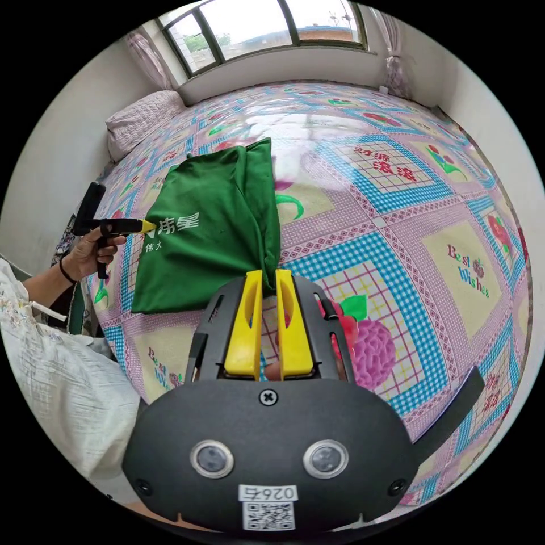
Could you tell me how far apart point (x=334, y=262) and point (x=383, y=331) really are? (Unit: cm) Number only.
Answer: 12.5
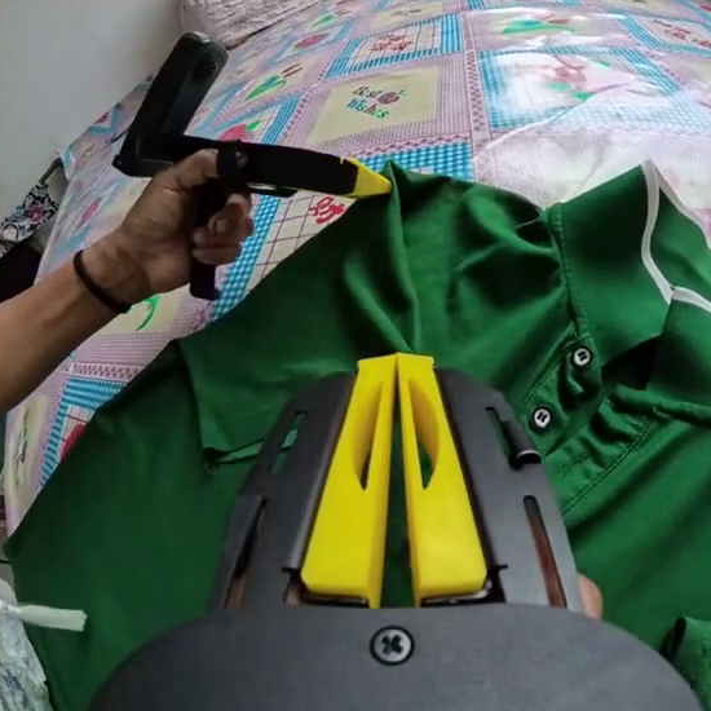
Could you tell me how far apart point (x=263, y=212) and point (x=106, y=220) really are? (Unit: cm) Number only.
Answer: 60.8
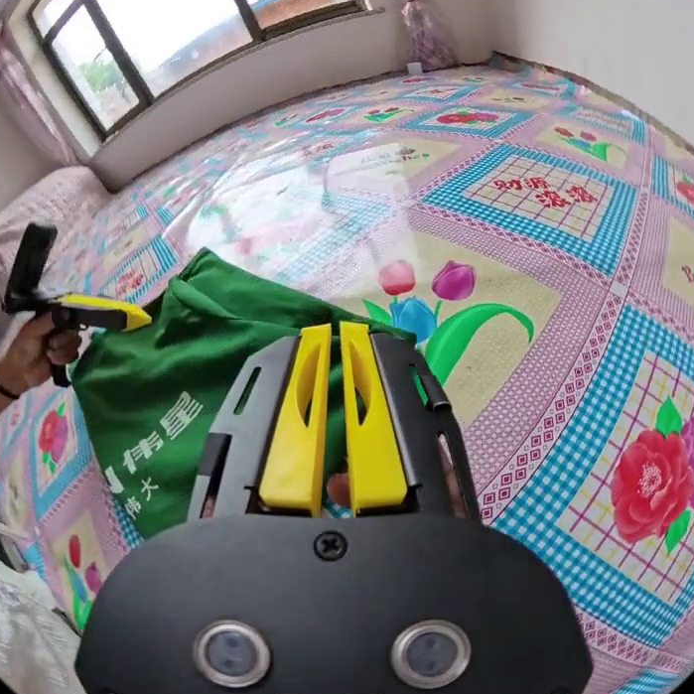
Could you tell me how far apart point (x=411, y=105) and point (x=470, y=406) really are? (Unit: cm) Number only.
Answer: 98.6
